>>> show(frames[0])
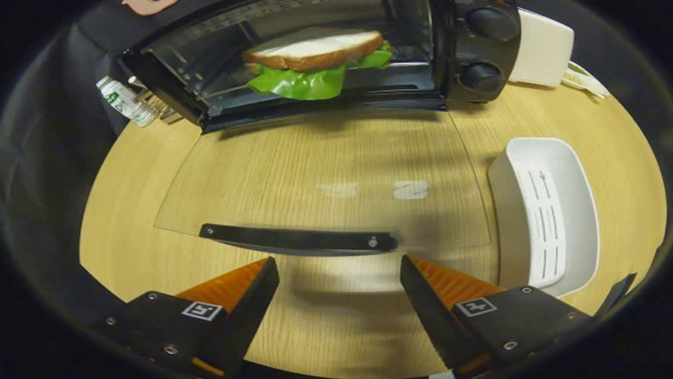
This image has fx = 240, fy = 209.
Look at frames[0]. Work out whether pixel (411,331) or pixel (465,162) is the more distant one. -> Pixel (465,162).
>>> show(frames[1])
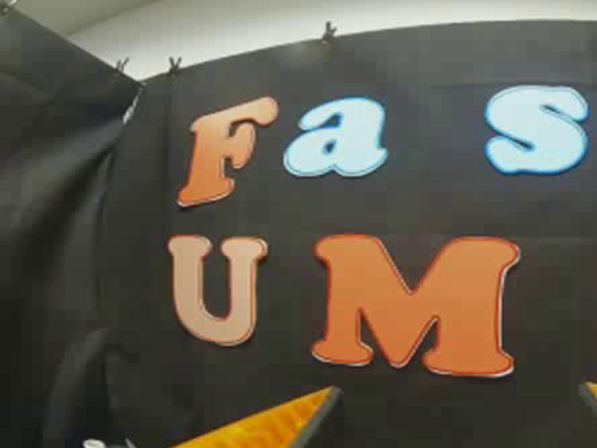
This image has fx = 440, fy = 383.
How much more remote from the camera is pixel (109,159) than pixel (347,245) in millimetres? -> 515mm.
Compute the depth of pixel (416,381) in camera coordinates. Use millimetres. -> 762mm.
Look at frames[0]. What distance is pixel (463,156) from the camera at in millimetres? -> 203mm.
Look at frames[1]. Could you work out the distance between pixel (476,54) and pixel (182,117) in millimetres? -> 861mm.
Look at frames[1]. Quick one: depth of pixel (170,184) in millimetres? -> 1233mm.
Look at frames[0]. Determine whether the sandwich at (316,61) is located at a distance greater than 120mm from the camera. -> Yes.
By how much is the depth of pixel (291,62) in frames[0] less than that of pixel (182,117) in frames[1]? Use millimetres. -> 1111mm.
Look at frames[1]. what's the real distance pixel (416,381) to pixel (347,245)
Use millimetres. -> 338mm.
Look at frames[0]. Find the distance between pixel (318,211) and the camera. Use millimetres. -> 213mm.
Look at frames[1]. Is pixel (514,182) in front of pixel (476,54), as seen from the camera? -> Yes.
